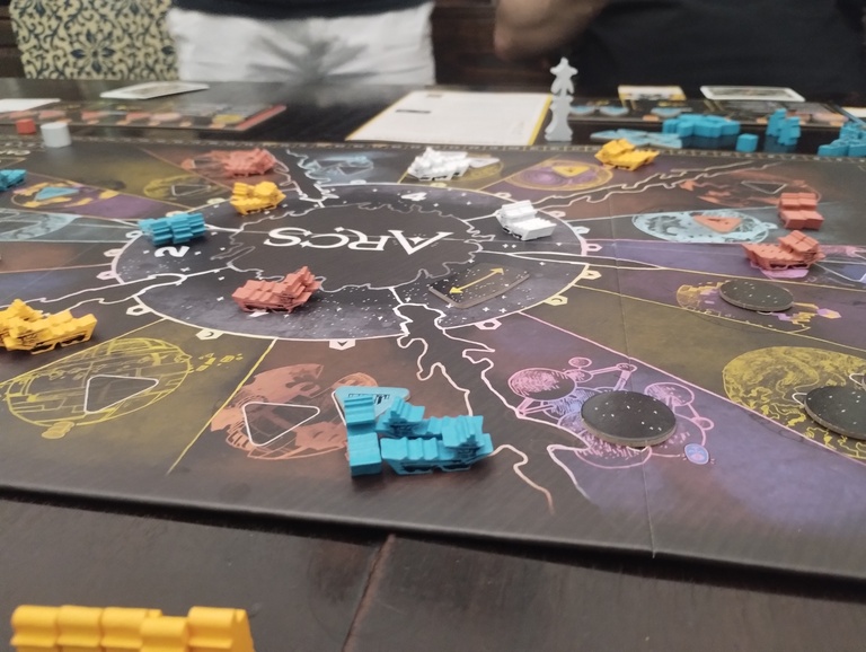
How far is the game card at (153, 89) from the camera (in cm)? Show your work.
Opposite edges: (104, 98), (199, 83)
Physical size ≈ 10.7 cm
Apparent size = √((199 - 104)² + (98 - 83)²) = 96 px
Focal length ≈ 700 px
Depth = focal length · physical size / apparent size = 700 · 10.7 / 96 = 78.0 cm
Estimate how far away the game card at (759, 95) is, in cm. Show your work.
Opposite edges: (702, 93), (799, 94)
Physical size ≈ 9.7 cm
Apparent size = √((799 - 702)² + (94 - 93)²) = 97 px
Depth = focal length · physical size / apparent size = 700 · 9.7 / 97 = 70.0 cm
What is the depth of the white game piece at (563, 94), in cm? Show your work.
Opposite edges: (564, 57), (558, 142)
Physical size ≈ 6.9 cm
Apparent size = √((564 - 558)² + (142 - 57)²) = 85 px
Depth = focal length · physical size / apparent size = 700 · 6.9 / 85 = 56.8 cm
